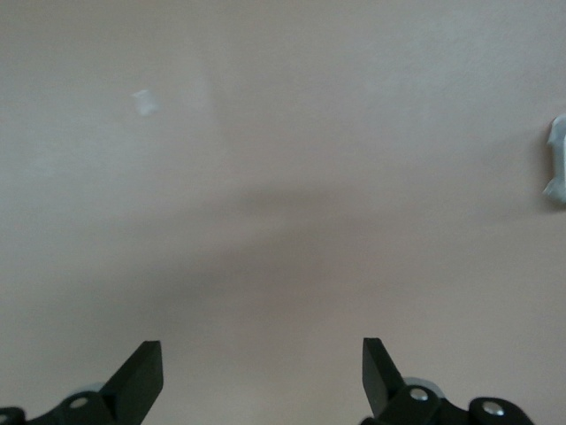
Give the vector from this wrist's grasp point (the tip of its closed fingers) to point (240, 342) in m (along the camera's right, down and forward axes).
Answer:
(-0.057, 0.127, 0.349)

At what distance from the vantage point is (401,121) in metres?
0.410

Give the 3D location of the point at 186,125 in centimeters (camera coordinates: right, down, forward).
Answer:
(-13.0, -11.9, 44.6)

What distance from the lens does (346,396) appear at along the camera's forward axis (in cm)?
51.2

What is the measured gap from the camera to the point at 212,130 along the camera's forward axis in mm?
443

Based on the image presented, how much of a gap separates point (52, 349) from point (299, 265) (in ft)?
1.462

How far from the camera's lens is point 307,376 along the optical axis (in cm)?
51.3

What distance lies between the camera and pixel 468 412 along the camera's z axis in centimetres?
10.1

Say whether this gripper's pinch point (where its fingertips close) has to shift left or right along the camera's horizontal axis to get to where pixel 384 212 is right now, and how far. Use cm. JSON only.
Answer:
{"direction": "right", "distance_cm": 13.6}

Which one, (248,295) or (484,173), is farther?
(248,295)

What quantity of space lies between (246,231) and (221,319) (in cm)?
14.4

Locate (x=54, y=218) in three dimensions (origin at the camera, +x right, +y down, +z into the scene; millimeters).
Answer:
(-344, 3, 505)

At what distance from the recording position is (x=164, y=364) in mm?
542

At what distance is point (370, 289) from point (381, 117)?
226 mm

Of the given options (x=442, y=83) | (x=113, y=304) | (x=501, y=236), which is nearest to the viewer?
(x=442, y=83)

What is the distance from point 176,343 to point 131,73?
39.3 cm

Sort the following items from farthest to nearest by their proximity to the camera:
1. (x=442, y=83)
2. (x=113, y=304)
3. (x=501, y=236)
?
(x=113, y=304) → (x=501, y=236) → (x=442, y=83)

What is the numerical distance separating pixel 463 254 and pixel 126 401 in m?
0.429

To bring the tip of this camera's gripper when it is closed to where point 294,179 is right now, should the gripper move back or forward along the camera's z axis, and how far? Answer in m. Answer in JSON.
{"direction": "forward", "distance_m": 0.280}

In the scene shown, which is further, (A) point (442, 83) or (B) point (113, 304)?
(B) point (113, 304)

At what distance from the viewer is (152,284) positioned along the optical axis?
51.0 centimetres

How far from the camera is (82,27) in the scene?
43.3cm

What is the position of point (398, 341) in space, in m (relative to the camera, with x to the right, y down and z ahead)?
(0.158, 0.175, 0.479)

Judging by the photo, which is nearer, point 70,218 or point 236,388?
point 70,218

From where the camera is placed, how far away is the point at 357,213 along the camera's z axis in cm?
44.4

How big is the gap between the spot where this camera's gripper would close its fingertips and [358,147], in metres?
0.315

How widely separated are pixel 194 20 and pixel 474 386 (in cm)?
61.3
